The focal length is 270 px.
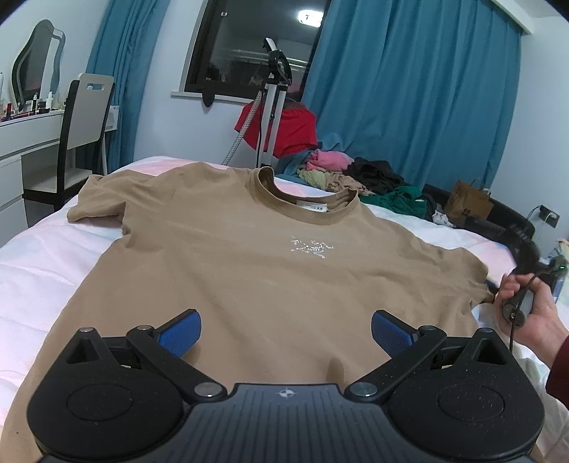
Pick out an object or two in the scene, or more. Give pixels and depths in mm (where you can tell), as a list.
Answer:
- tan T-shirt (249,271): 285 mm
- bed (43,256)

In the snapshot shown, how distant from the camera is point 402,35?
118.5cm

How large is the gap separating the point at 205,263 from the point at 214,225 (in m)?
0.087

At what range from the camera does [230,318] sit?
216 mm

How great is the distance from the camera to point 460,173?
163.1cm

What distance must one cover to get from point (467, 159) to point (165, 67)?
2.244m

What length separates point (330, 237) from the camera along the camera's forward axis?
0.397 meters

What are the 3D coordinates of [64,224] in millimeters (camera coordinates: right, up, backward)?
(-301, 30, -260)

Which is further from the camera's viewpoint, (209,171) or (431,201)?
(431,201)

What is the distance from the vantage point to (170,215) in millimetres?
332

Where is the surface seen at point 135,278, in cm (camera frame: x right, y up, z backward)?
(-14.5, -3.0, -21.9)

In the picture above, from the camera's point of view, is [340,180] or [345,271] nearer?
[345,271]

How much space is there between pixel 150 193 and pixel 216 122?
1.387 meters

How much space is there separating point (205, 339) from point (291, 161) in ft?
4.408

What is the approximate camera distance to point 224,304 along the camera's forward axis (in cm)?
22.9

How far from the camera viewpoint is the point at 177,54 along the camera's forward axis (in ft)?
4.245

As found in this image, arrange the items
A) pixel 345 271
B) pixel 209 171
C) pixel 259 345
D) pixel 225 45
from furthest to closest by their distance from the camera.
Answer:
1. pixel 225 45
2. pixel 209 171
3. pixel 345 271
4. pixel 259 345

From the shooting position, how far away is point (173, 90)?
4.614ft
